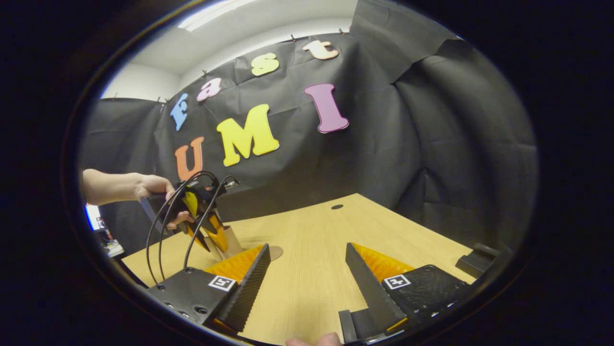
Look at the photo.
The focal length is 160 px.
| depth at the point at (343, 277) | 202 millimeters |
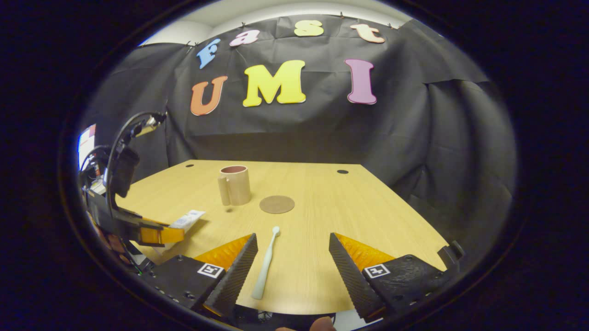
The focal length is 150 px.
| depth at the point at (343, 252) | 99 millimeters |
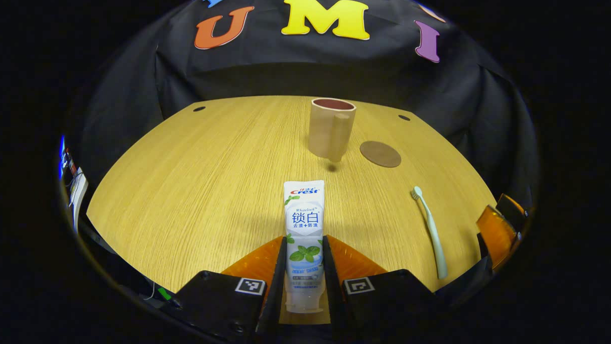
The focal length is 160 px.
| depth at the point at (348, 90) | 670 millimeters |
